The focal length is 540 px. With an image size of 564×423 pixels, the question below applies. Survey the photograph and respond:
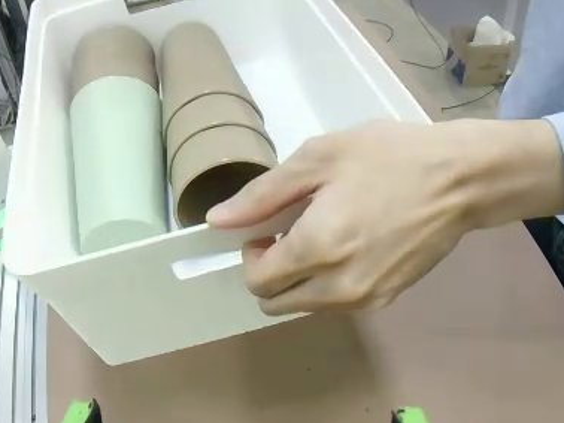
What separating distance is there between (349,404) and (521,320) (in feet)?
0.728

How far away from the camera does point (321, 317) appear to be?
567 millimetres

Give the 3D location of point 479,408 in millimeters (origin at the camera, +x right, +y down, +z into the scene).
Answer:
(204, 192, 488)

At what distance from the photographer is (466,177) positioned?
258 millimetres

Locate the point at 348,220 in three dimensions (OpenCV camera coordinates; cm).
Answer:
(3.2, 0.4, 25.3)

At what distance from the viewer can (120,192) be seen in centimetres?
36.7

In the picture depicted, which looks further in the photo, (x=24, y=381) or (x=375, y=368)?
(x=24, y=381)

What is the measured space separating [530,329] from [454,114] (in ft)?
6.277

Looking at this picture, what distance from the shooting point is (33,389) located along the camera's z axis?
64.8 cm

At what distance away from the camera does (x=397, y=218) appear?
10.05 inches

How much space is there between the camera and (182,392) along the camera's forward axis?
51.1 cm

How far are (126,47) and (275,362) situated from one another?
1.156 feet

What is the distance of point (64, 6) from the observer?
1.664 feet

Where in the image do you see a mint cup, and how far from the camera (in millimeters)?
(115, 160), 387 millimeters

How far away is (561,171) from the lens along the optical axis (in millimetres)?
265

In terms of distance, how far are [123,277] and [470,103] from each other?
7.719 feet

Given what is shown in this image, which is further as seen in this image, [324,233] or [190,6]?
[190,6]
